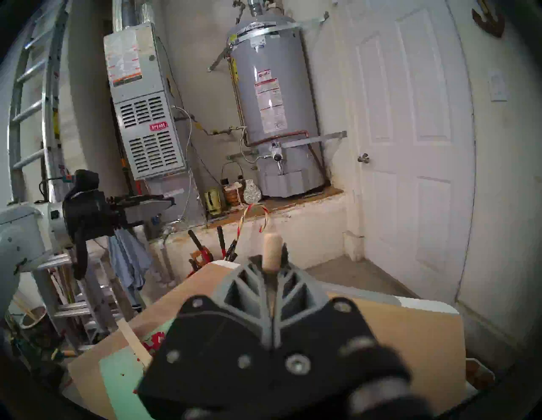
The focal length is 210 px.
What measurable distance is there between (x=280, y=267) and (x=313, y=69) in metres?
1.941

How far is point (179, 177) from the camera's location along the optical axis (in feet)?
4.930

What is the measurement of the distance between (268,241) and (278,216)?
1488 mm

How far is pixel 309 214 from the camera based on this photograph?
1655mm

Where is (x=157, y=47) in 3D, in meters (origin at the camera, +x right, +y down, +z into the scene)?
(-0.726, -1.031, 1.159)

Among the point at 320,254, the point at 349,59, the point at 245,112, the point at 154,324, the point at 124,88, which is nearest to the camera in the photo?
the point at 154,324

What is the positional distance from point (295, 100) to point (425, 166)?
1039mm

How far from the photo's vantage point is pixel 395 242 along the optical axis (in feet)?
4.279

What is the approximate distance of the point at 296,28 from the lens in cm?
147.4

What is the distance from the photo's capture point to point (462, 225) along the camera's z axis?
2.637 ft

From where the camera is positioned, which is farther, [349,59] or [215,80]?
[215,80]

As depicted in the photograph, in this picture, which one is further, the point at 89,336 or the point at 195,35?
the point at 195,35

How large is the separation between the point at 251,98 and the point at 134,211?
1.552 metres

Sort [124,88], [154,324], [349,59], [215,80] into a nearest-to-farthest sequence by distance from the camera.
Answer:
1. [154,324]
2. [124,88]
3. [349,59]
4. [215,80]

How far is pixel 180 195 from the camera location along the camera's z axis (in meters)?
1.545

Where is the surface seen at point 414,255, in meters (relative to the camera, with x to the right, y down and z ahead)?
(0.890, 0.305, 1.160)

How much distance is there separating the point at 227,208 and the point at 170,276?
70.6 centimetres

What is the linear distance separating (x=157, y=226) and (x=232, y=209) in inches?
24.15

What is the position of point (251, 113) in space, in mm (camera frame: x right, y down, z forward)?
(-135, -744, 1633)

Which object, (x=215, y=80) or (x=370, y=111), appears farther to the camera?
(x=215, y=80)

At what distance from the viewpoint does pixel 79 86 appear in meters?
1.145

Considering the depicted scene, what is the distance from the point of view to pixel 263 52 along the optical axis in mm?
1426

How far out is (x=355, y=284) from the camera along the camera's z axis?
1.477 m
